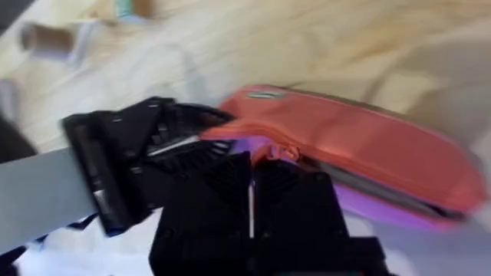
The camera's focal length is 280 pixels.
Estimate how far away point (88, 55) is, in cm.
47.4
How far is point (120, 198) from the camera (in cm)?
21.4
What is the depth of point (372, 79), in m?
0.26
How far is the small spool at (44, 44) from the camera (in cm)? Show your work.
Real span: about 5.3 cm
Edge pixels: (42, 57), (49, 27)
Span in the image = sqrt((49 - 42)^2 + (57 - 27)^2) = 31 px
Depth = focal length * real span / span in the image = 280 * 5.3 / 31 = 47.9 cm
